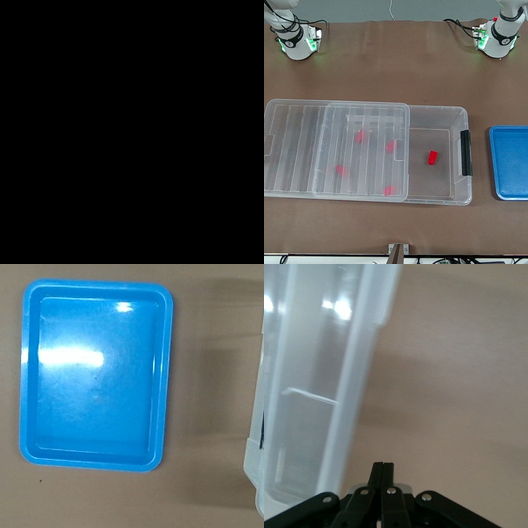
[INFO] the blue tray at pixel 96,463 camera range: 616 millimeters
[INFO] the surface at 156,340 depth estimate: 627 millimeters
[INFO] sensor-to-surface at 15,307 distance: 634 millimeters
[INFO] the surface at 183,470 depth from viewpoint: 638 millimeters
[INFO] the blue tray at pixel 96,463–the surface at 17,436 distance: 166 millimeters
